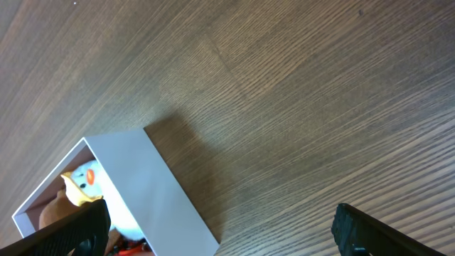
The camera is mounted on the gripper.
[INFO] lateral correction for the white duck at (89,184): Left
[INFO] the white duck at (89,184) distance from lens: 27 centimeters
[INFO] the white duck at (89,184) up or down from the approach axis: Down
